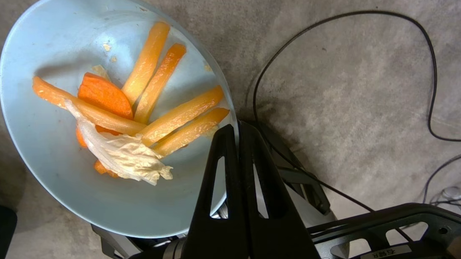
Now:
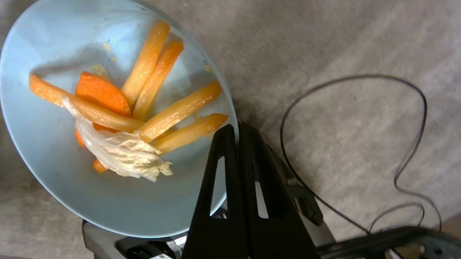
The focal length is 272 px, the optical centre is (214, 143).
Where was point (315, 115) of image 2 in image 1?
[287, 80]
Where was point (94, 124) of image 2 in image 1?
moved
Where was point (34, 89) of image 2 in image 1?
moved
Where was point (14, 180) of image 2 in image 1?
[50, 201]
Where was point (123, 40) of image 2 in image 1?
moved
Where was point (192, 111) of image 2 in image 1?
moved
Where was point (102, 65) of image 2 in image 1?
moved
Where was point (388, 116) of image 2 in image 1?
[378, 57]
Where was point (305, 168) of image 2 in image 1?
[306, 138]
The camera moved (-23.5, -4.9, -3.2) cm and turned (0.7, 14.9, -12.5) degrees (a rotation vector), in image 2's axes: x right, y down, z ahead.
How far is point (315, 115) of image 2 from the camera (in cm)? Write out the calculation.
In image 1: (287, 80)
Lens distortion: small
Without the rotation = (287, 80) rotated by (-0.7, -14.9, 12.5) degrees = (226, 95)
Shift in x = 226 - 315 = -89 px
Pixels from centre = 226 - 214 = 12 px
Depth = (focal length × move right - pixels from centre × move ahead) / shift = (272 × (-23.5) - 12 × (-3.2)) / (-89) = (-6392 - (-38.4)) / (-89) = -6353.6 / (-89) = 71.4 cm
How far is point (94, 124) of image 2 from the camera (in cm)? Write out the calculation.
In image 1: it moved, so can't triangulate
Depth by eye ≈ 14.3 cm
